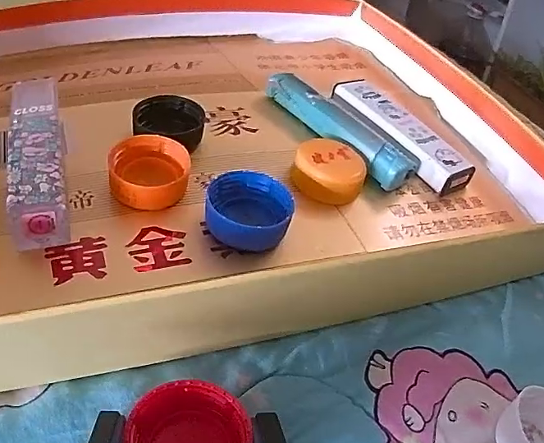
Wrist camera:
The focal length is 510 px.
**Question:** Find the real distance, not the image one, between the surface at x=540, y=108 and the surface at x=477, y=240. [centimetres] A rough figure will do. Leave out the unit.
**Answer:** 131

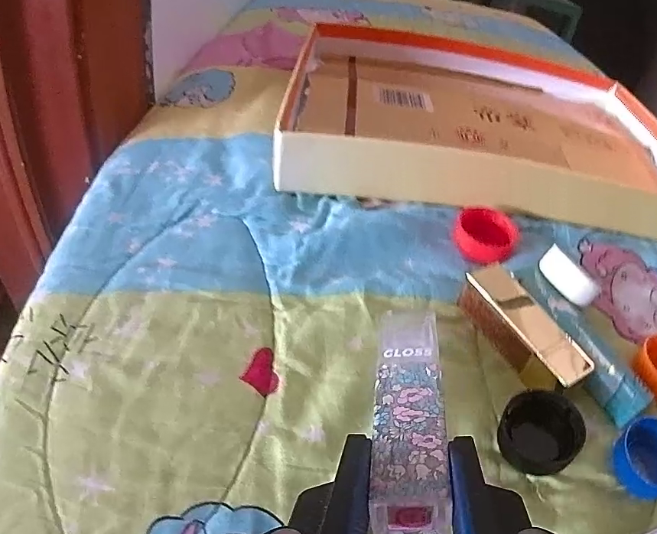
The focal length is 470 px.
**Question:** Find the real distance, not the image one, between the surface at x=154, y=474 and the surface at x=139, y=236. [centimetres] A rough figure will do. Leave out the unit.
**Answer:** 12

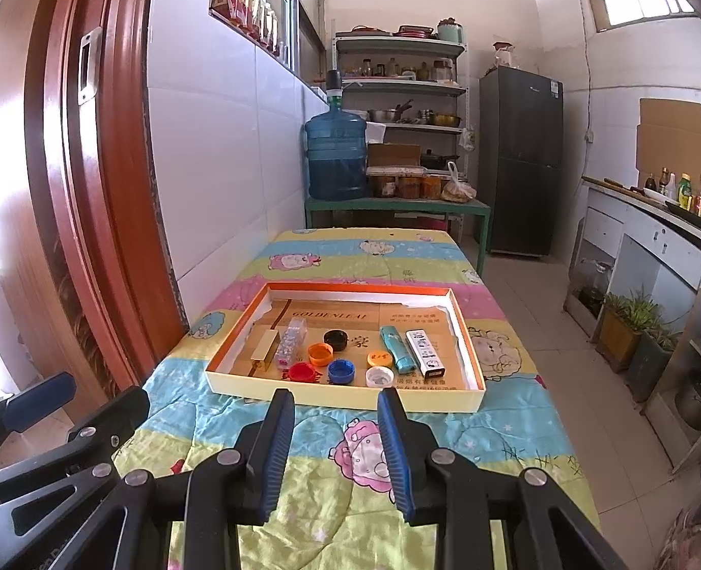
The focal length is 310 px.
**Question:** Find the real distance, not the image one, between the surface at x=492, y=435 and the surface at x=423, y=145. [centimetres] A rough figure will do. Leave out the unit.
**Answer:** 250

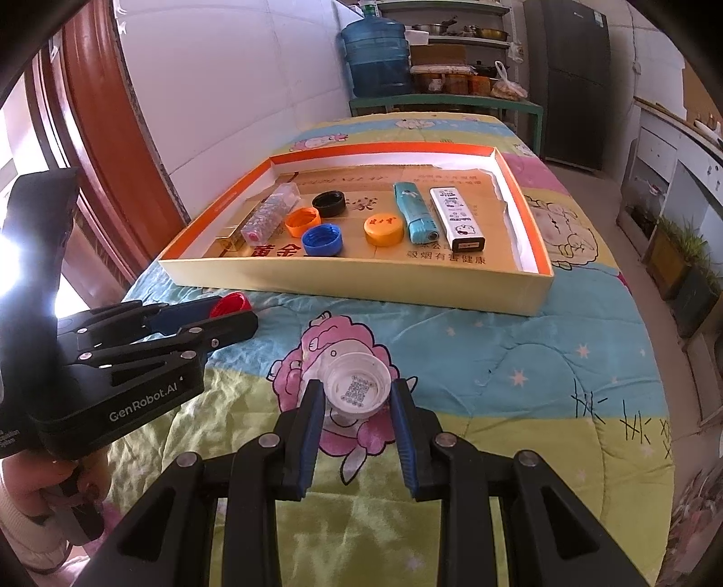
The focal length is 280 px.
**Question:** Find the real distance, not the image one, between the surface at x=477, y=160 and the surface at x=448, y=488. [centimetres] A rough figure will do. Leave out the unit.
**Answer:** 33

